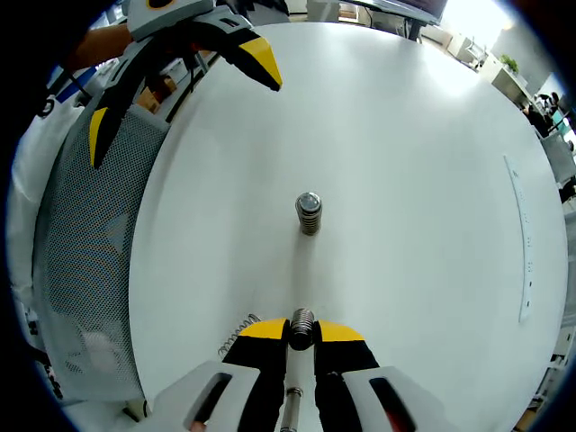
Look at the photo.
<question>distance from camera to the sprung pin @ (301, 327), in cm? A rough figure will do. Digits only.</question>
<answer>10</answer>
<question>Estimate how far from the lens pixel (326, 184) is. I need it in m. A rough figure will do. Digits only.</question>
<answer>0.17</answer>
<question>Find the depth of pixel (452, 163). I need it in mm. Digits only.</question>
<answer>168</answer>
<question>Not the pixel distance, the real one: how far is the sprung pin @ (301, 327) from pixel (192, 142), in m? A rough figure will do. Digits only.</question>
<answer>0.23</answer>
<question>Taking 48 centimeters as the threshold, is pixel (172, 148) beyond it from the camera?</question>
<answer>no</answer>
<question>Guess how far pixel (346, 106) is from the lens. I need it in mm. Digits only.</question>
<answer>191</answer>
